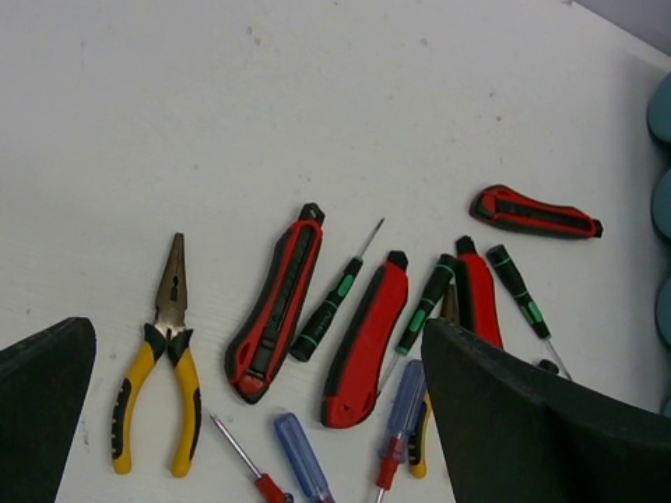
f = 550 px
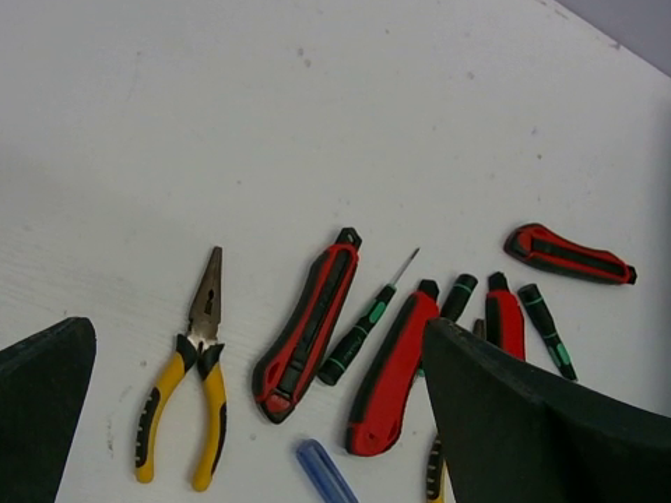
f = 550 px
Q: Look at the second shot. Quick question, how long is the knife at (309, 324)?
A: Maybe 152 millimetres.
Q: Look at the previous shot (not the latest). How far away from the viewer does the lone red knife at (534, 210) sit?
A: It's about 511 millimetres away.
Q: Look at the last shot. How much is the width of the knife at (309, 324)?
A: I'd put it at 33 millimetres.
